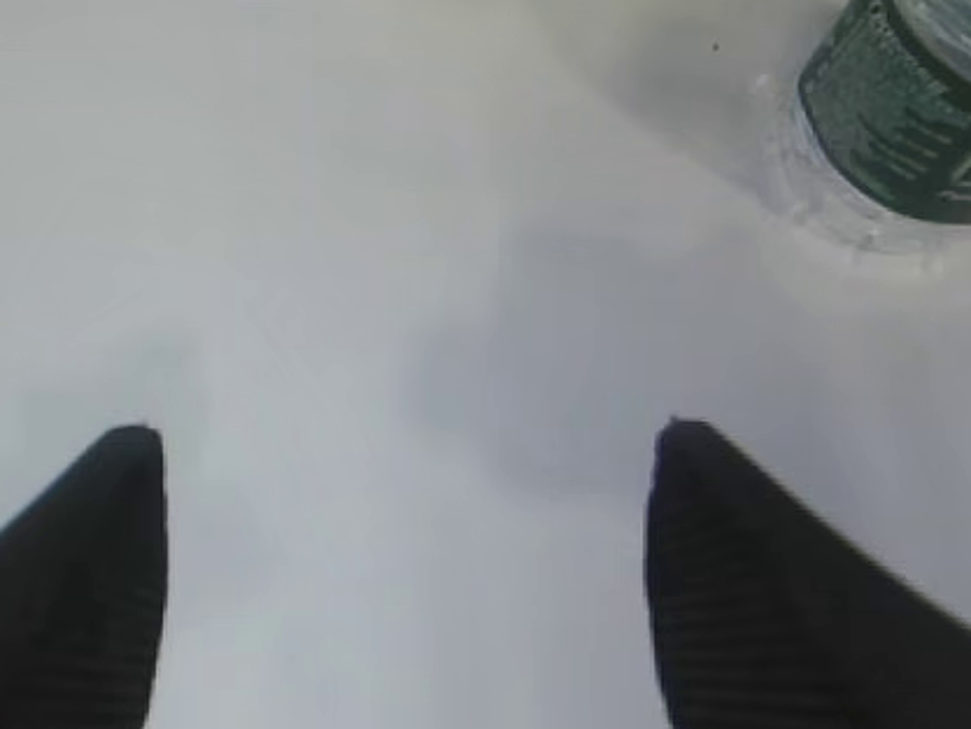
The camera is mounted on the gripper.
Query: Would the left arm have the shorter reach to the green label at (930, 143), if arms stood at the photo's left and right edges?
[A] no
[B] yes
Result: A
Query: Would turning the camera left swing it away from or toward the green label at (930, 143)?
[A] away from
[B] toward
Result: A
